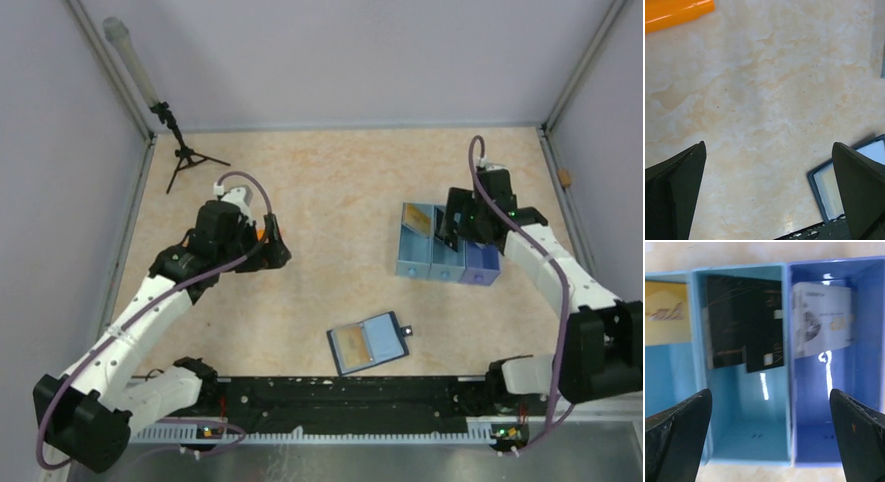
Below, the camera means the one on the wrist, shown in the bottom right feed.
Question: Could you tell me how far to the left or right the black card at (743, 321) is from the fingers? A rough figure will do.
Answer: 3 centimetres left to line up with the black card at (743, 321).

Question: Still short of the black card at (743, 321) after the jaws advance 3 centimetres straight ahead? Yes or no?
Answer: yes

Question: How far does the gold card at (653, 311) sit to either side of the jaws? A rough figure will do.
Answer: I'd say 11 centimetres left.

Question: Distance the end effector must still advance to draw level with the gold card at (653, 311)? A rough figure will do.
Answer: About 8 centimetres along the axis.

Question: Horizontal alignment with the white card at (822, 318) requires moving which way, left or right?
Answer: From what I can see, right.

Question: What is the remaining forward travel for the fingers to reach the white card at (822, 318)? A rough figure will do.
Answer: 7 centimetres more.

